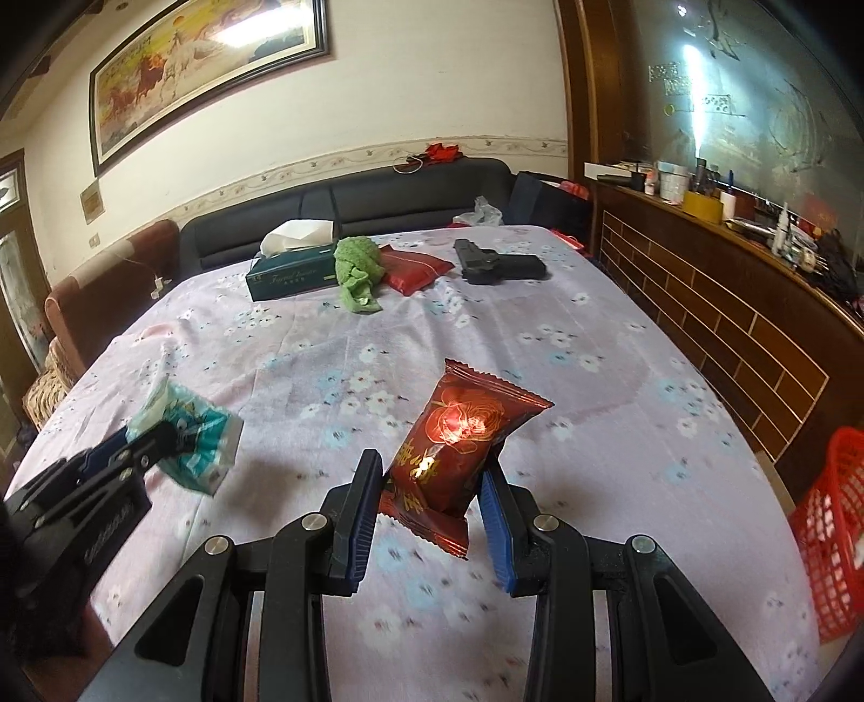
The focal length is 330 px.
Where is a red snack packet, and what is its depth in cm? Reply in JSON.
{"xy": [459, 454], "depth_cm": 10.2}
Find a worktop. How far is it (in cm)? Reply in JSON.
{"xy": [621, 389], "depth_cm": 24.3}
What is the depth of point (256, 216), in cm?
133.5
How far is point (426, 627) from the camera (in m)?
0.128
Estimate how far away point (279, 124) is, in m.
1.241
